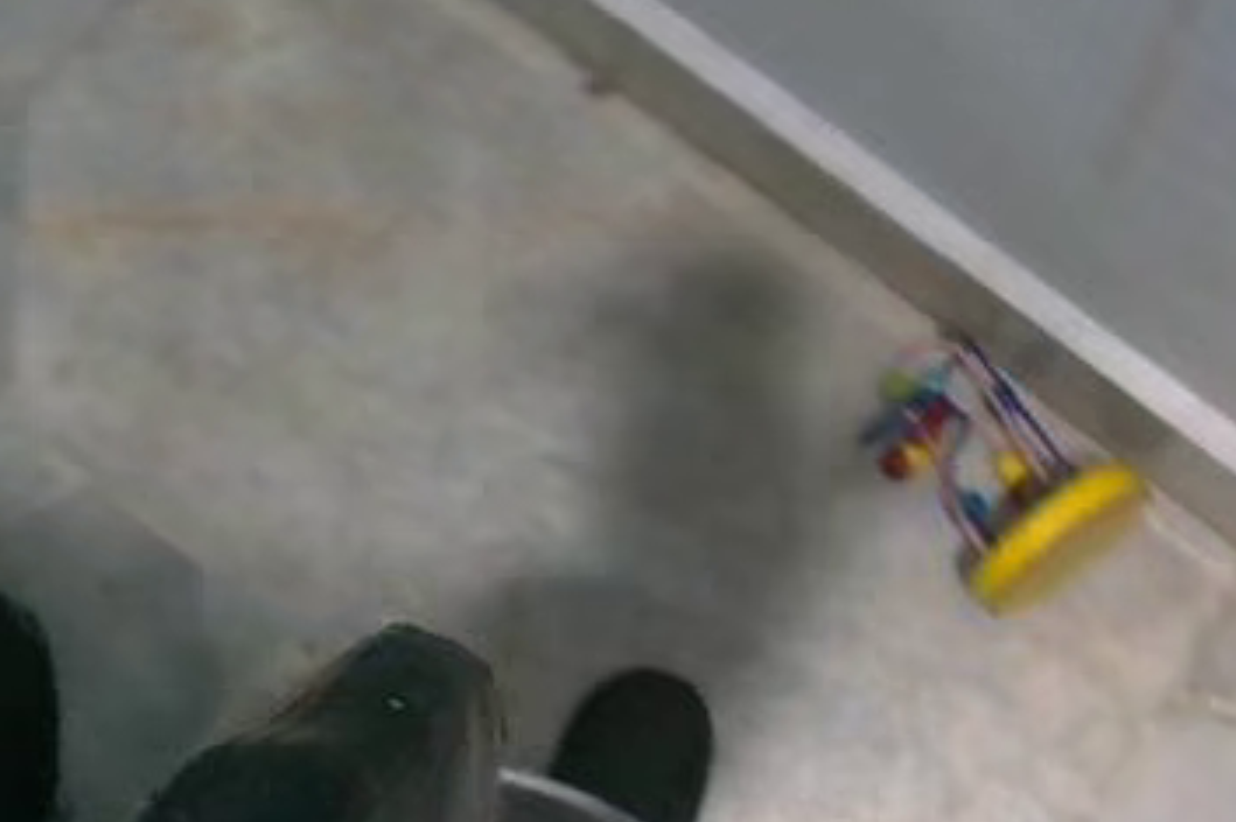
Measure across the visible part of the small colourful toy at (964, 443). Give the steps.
Physical span ≈ 12.7 cm
Edge pixels: (891, 371), (1085, 564)
Span in pixels = √((1085 - 891)² + (564 - 371)²) = 274 px
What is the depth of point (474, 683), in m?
0.098
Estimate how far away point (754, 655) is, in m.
0.653
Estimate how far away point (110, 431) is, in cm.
65.1
